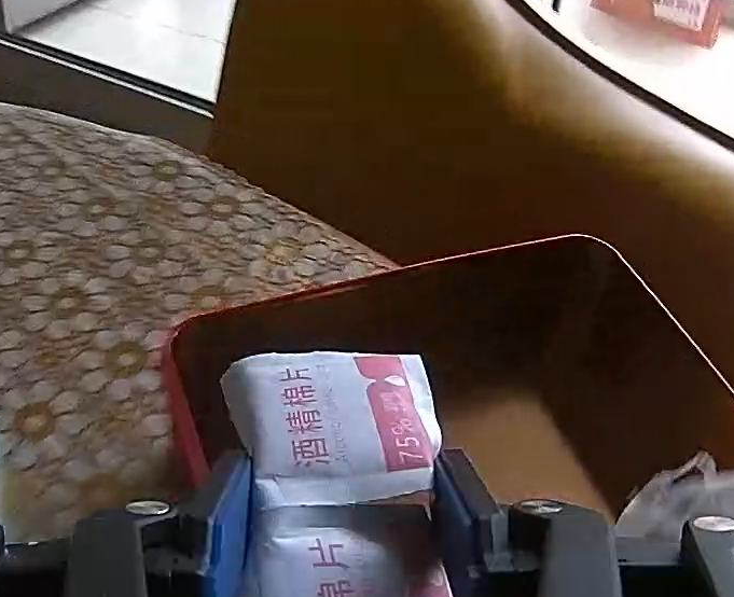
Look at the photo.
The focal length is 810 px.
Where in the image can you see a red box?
(492, 261)
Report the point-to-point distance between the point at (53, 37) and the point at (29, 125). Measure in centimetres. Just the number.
126.5
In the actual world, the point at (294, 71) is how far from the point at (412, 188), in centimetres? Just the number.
14.0
